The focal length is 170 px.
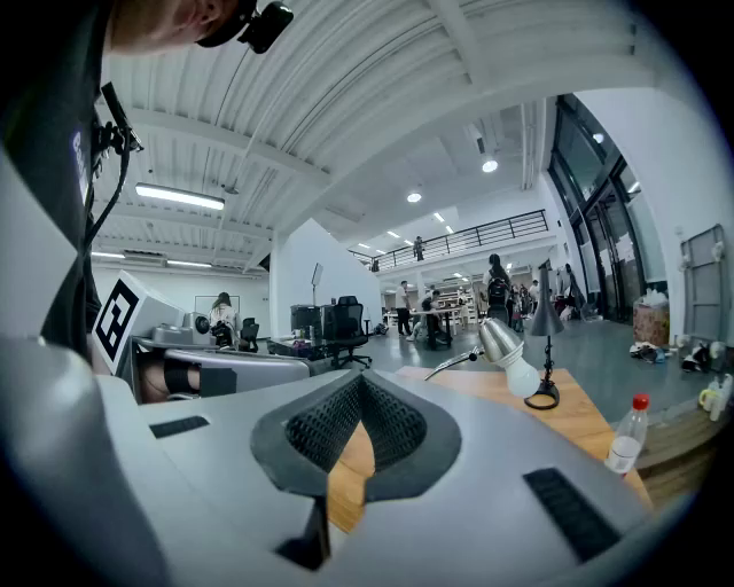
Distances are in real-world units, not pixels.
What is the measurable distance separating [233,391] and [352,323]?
9.426 ft

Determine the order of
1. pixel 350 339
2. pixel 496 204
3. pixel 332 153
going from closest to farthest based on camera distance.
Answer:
pixel 332 153 → pixel 350 339 → pixel 496 204

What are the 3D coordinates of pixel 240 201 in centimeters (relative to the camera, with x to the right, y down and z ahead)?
(-184.2, -131.1, 207.9)

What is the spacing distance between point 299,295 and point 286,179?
206.4 cm

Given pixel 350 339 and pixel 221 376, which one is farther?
pixel 350 339

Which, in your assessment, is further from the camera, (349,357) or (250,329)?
(250,329)

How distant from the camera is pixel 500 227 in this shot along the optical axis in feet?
14.606

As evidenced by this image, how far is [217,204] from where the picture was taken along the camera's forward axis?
5.205ft

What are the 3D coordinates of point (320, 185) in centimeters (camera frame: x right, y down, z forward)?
(-53.8, -127.5, 189.5)

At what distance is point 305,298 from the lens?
11.043 ft

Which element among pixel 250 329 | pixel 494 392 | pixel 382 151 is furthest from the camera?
pixel 250 329

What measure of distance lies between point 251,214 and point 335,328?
7.861 ft

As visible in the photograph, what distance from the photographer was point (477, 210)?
4.855m

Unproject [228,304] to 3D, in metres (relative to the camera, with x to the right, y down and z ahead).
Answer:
(-1.923, 0.211, 2.083)

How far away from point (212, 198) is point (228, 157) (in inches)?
20.20

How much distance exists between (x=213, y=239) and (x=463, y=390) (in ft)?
14.772

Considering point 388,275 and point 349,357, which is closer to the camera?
point 349,357

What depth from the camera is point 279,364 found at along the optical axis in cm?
9.9

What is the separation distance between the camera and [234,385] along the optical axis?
0.268 ft

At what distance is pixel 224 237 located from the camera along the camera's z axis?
9.609ft

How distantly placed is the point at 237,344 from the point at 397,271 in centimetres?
495.9

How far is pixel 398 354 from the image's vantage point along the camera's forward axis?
3.138 m

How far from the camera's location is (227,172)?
1.499 m
